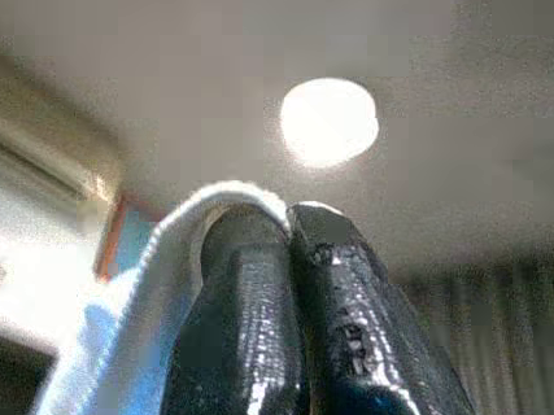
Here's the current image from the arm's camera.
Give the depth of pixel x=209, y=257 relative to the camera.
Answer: Roughly 0.082 metres
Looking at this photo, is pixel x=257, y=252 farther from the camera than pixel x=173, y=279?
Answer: No
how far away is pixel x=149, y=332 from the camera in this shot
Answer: Roughly 0.093 metres
